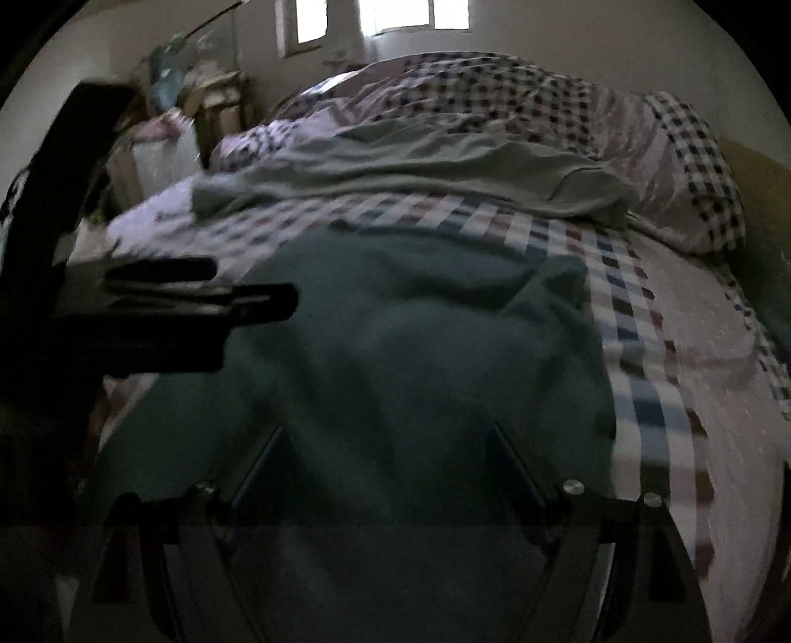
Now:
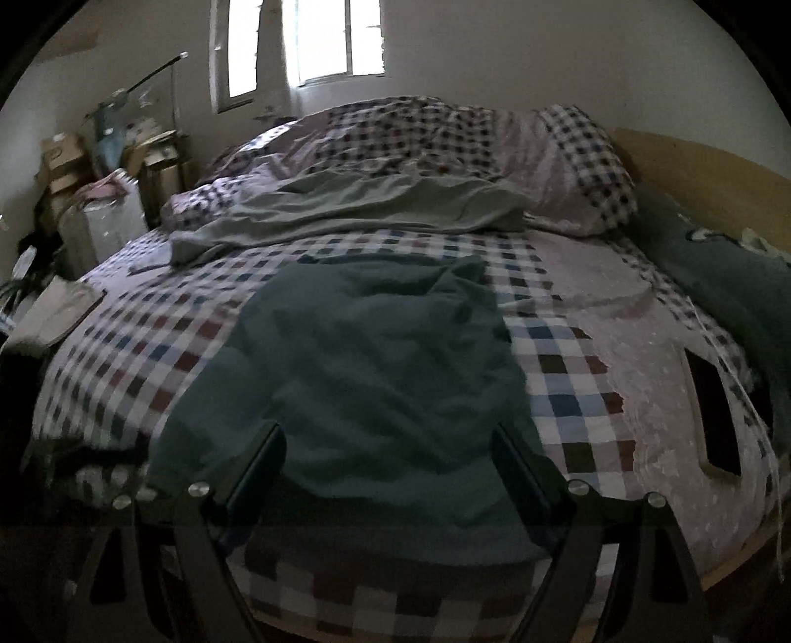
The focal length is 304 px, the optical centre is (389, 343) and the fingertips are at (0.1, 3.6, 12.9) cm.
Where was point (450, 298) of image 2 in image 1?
[537, 333]
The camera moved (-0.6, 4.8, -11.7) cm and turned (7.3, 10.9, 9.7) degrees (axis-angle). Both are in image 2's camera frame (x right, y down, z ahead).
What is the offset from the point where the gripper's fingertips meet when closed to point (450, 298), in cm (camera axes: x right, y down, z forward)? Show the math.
Match in image 1: (537, 333)
Lens distortion: small
Corrected for the turn = (537, 333) rotated by (-7.3, -10.9, -9.7) degrees = (471, 353)
Shift in y = 353 - 298 = 55 px
Pixels from centre = 353 - 343 = 10 px
Depth = (focal length · move down - pixels from centre · move ahead) / shift = (304 · 4.8 - 10 · (-11.7)) / 55 = (1459.2 - (-117)) / 55 = 1576.2 / 55 = 28.7 cm
Right of the camera ≈ 5.9 cm
Down from the camera ≈ -4.4 cm
Offset = (right, down, depth) - fingertips = (5.9, -4.4, 28.7) - (0.1, 3.6, 12.9) = (5.8, -8.0, 15.8) cm
Between the fingers? no
